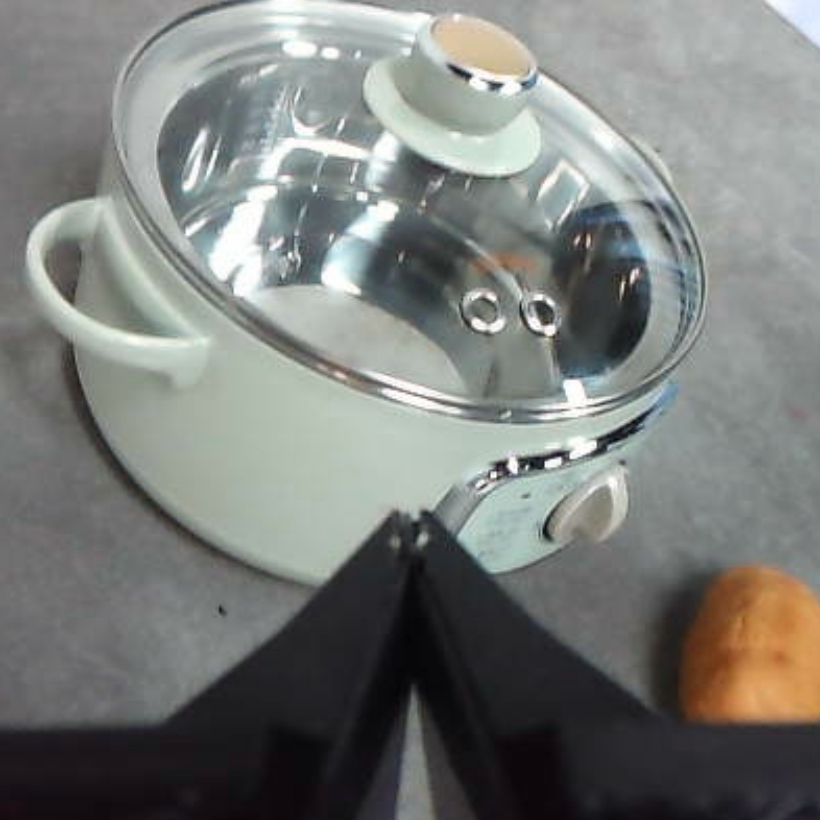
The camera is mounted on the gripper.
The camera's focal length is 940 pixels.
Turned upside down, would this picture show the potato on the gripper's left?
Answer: Yes
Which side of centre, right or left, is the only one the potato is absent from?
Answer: Left
